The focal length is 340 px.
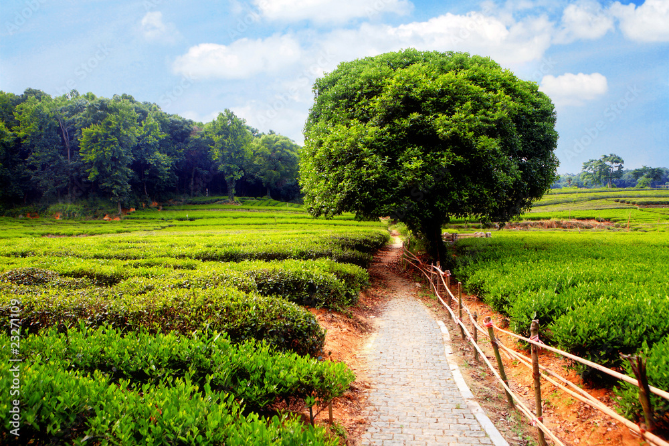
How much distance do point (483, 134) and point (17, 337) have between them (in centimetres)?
1269

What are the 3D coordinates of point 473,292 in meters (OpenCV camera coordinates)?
(4.10, 2.06, 9.96)

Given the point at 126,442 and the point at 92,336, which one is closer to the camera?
the point at 126,442

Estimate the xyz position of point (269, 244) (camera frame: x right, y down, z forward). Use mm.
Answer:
(-2500, 820, 12922)

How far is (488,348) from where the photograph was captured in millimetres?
7062

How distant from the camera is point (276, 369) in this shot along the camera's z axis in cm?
389

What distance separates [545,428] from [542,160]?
13.8 meters

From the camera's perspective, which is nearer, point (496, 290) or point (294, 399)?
point (294, 399)

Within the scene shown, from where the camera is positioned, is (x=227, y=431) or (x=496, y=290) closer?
(x=227, y=431)

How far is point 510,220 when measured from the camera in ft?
54.2

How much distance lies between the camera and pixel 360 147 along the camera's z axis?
11.3 m

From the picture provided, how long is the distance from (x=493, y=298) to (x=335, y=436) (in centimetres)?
563

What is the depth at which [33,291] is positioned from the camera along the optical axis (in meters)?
6.18

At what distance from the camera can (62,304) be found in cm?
539

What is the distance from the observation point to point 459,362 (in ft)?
20.3

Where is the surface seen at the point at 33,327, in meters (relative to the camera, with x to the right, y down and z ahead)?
(-4.63, 1.61, 5.19)

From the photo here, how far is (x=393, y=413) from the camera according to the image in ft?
14.9

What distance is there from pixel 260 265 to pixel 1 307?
195 inches

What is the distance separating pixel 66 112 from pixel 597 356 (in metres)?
54.6

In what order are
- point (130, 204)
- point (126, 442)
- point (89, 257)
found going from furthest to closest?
point (130, 204) → point (89, 257) → point (126, 442)

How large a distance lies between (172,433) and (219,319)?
256cm

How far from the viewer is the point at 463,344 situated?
7090 millimetres

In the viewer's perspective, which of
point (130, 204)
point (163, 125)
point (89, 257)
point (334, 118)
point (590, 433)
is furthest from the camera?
point (163, 125)
